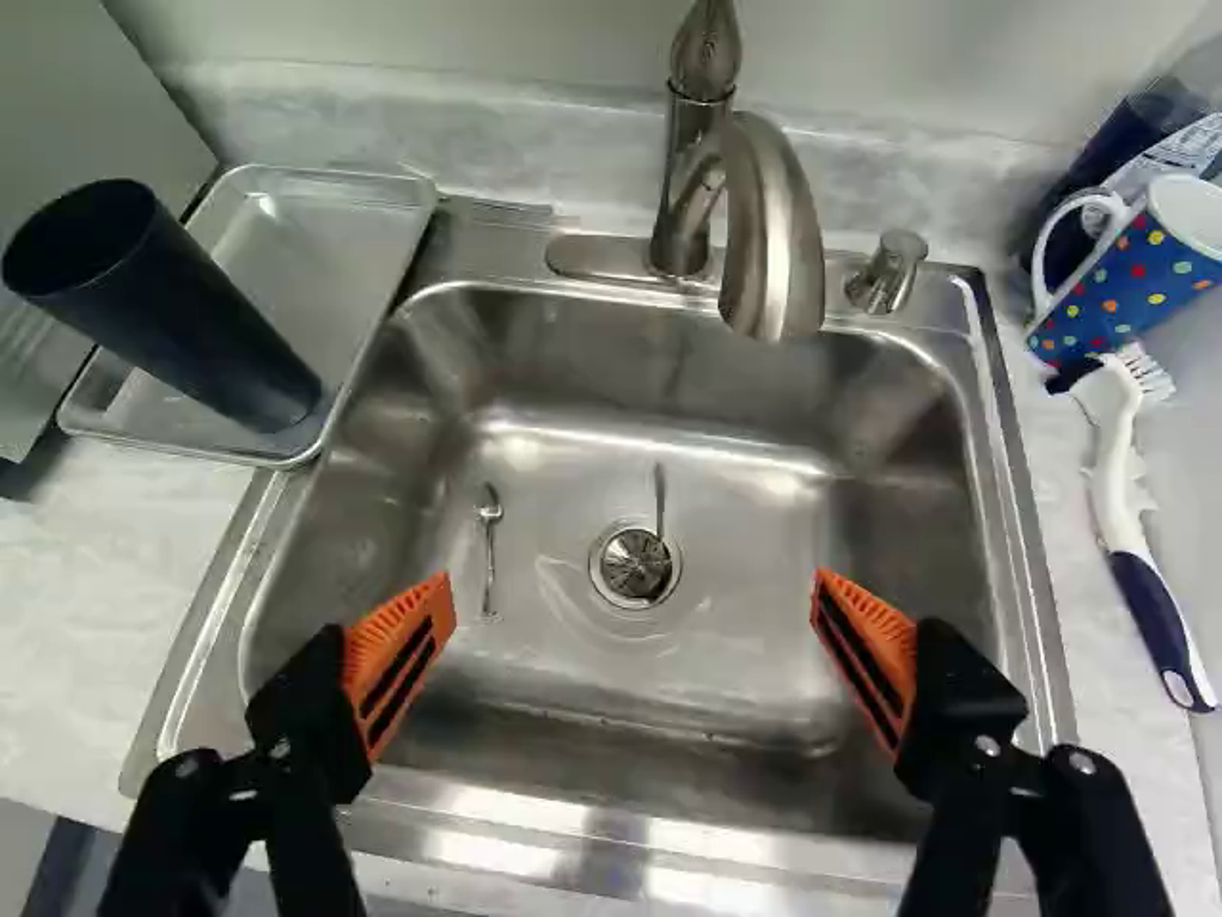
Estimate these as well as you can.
deeper object, the faucet vs the tray: the tray
nearer of the brush and the small spoon: the brush
camera depth of the soap pump: 41.0 cm
viewer distance to the cup: 26.8 cm
